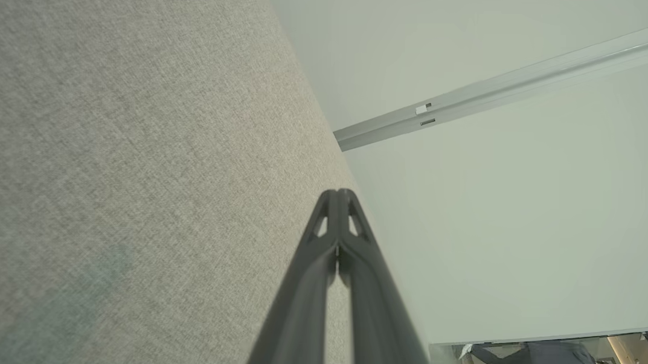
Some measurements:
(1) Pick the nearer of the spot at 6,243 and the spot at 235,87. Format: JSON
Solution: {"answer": "spot at 6,243"}
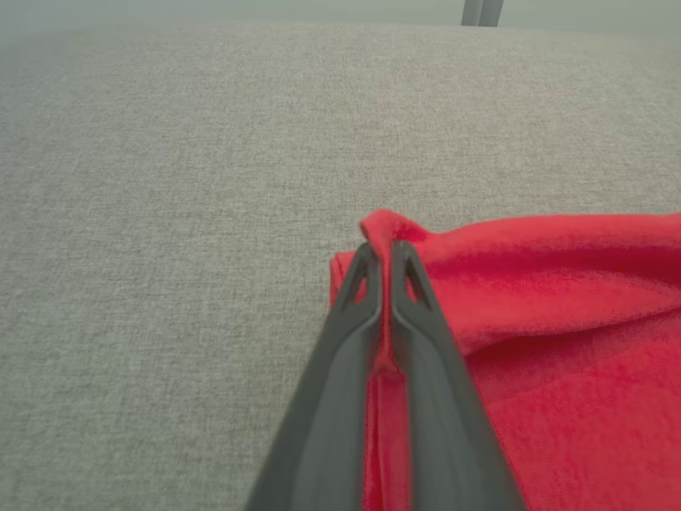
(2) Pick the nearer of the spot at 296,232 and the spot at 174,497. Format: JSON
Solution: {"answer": "spot at 174,497"}
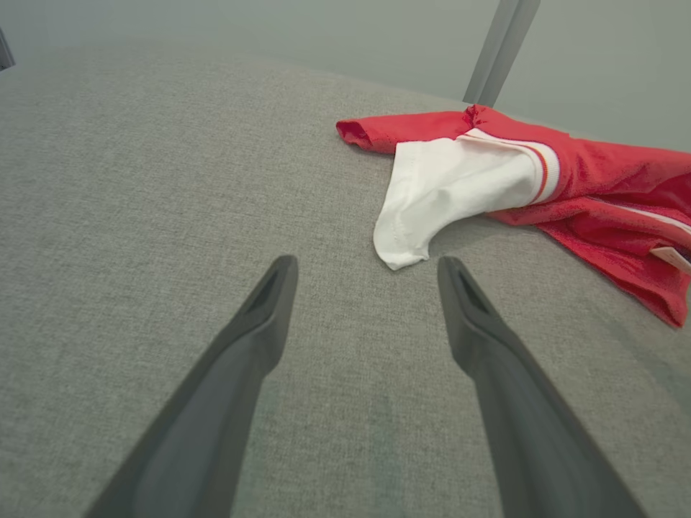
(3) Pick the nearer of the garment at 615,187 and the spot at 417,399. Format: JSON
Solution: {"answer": "spot at 417,399"}
